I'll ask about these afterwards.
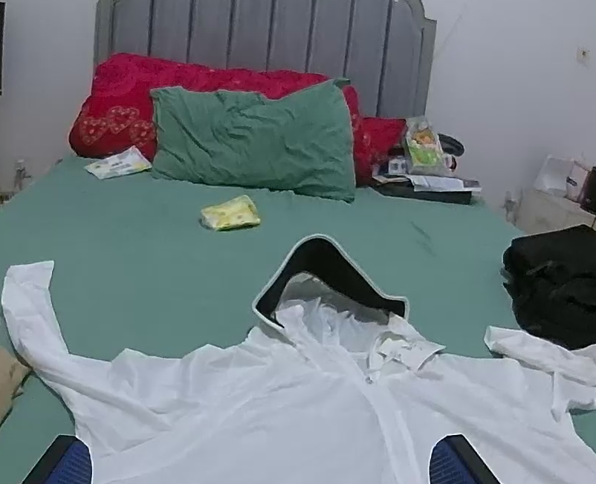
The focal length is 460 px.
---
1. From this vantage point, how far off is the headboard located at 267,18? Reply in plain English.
The depth of the headboard located at 267,18 is 1.77 m.
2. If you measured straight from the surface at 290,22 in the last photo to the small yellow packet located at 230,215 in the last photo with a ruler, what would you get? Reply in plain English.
The segment joining the surface at 290,22 in the last photo and the small yellow packet located at 230,215 in the last photo has a length of 1.21 m.
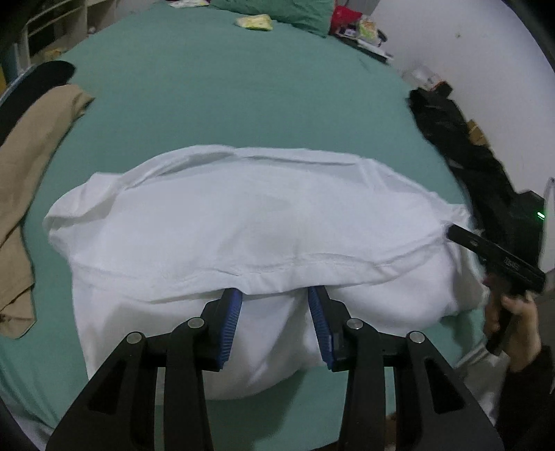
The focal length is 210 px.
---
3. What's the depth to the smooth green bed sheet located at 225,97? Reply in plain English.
From where the picture was taken, the smooth green bed sheet located at 225,97 is about 0.25 m away.
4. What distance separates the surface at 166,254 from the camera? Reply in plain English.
The camera sees the surface at 166,254 at a depth of 0.12 m.
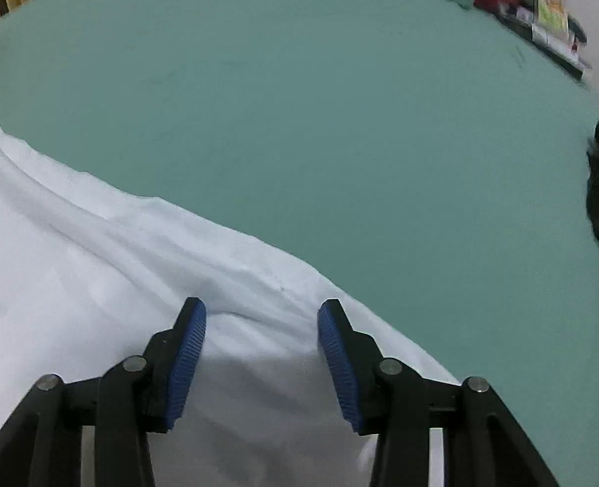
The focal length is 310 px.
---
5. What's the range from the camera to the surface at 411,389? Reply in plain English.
Relative to the camera, the surface at 411,389 sits at a depth of 0.07 m.
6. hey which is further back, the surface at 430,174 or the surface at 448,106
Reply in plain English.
In this photo, of the surface at 430,174 and the surface at 448,106, the more distant one is the surface at 448,106.
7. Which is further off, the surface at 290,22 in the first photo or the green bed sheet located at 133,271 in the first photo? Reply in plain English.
Comparing the surface at 290,22 in the first photo with the green bed sheet located at 133,271 in the first photo, the object at greater depth is the surface at 290,22 in the first photo.
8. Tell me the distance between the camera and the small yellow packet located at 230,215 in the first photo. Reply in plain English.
The small yellow packet located at 230,215 in the first photo lies at roughly 0.95 m from the camera.
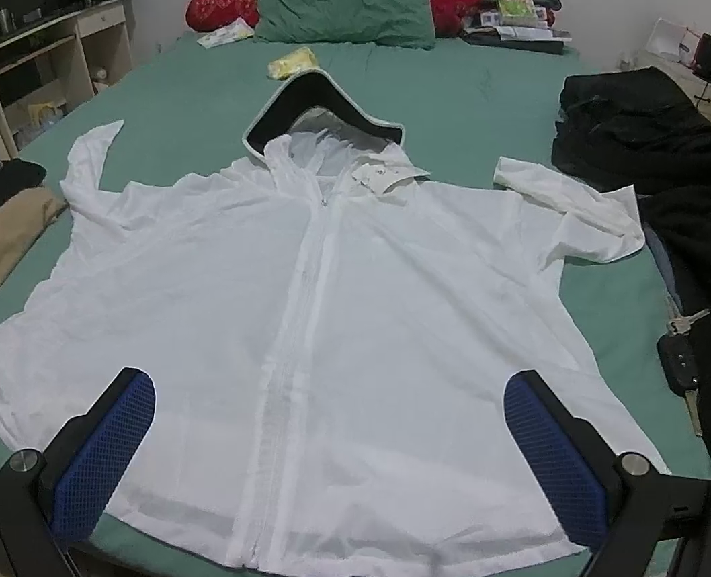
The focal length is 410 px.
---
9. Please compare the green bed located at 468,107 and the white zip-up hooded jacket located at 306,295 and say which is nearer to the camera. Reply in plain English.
Looking at the green bed located at 468,107 and the white zip-up hooded jacket located at 306,295, what sits nearer the lens is the white zip-up hooded jacket.
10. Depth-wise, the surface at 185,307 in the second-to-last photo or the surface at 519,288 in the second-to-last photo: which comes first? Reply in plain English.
Looking at the surface at 185,307 in the second-to-last photo and the surface at 519,288 in the second-to-last photo, what sits nearer the lens is the surface at 185,307 in the second-to-last photo.
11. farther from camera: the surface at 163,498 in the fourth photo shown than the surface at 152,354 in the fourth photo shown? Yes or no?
No.
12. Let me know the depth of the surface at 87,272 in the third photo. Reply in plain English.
The depth of the surface at 87,272 in the third photo is 0.12 m.
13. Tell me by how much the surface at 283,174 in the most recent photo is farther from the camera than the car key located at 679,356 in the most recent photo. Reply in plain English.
Subtracting the depth of the car key located at 679,356 in the most recent photo from that of the surface at 283,174 in the most recent photo gives 0.22 m.
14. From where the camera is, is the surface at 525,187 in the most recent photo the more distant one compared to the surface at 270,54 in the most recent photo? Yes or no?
No.
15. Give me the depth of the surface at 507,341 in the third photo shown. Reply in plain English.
By my estimate, the surface at 507,341 in the third photo shown is 0.13 m from the camera.
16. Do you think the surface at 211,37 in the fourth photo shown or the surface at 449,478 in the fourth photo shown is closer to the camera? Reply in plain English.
Checking the surface at 211,37 in the fourth photo shown against the surface at 449,478 in the fourth photo shown, the one with less depth is the surface at 449,478 in the fourth photo shown.
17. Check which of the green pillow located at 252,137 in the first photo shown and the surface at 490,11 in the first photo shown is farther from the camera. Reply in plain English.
Measured from the camera, the farther of the green pillow located at 252,137 in the first photo shown and the surface at 490,11 in the first photo shown is the surface at 490,11 in the first photo shown.
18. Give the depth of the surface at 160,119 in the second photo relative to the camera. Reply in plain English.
The surface at 160,119 in the second photo has a depth from the camera of 0.20 m.
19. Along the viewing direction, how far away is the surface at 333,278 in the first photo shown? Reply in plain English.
The distance between the lens and the surface at 333,278 in the first photo shown is 0.66 m.
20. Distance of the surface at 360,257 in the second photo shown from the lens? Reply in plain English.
From where the picture was taken, the surface at 360,257 in the second photo shown is about 0.15 m away.
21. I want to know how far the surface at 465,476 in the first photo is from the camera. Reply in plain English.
The camera is separated from the surface at 465,476 in the first photo by 0.09 m.
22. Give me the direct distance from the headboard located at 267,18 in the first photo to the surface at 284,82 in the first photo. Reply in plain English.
The 3D distance between the headboard located at 267,18 in the first photo and the surface at 284,82 in the first photo comes to 0.42 m.
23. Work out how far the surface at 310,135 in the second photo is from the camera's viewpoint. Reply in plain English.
Looking through the camera, the surface at 310,135 in the second photo is about 0.26 m away.
